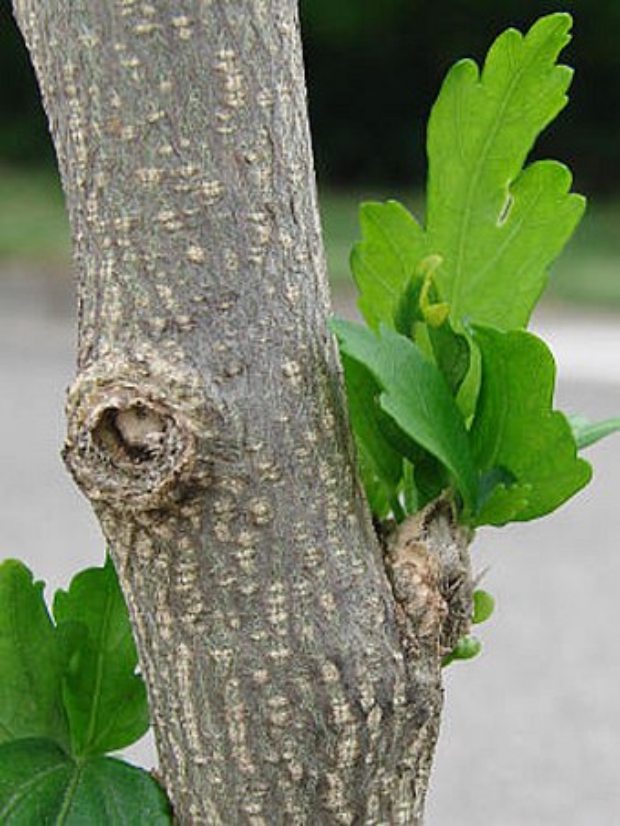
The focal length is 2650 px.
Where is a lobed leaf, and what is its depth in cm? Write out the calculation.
Location: (480, 190)
Endpoints: (392, 325), (553, 15)
Size in the image = sqrt((553 - 392)^2 + (325 - 15)^2) = 349 px
True size ≈ 4.9 cm
Distance = focal length * true size / size in the image = 2650 * 4.9 / 349 = 37.2 cm
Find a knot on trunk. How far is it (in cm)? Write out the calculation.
Location: (431, 578)
Endpoints: (429, 505), (438, 657)
Size in the image = sqrt((438 - 429)^2 + (657 - 505)^2) = 152 px
True size ≈ 2.1 cm
Distance = focal length * true size / size in the image = 2650 * 2.1 / 152 = 36.6 cm
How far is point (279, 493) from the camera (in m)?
0.34
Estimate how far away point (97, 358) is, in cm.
34.2
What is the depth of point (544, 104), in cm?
37.0
